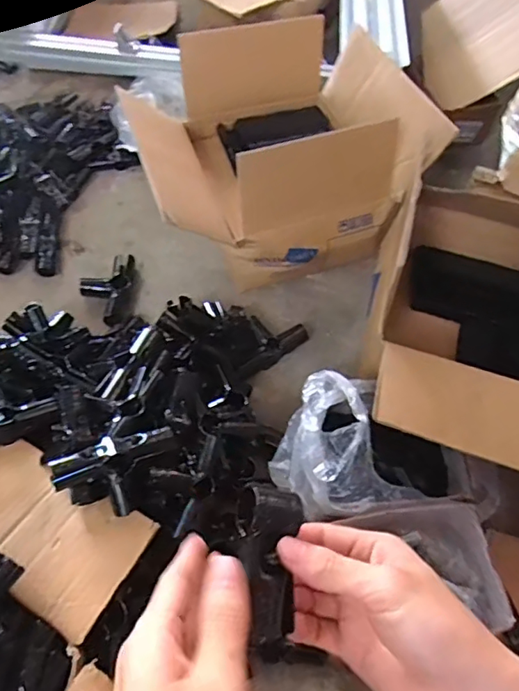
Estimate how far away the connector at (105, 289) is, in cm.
90.7
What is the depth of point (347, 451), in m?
0.652
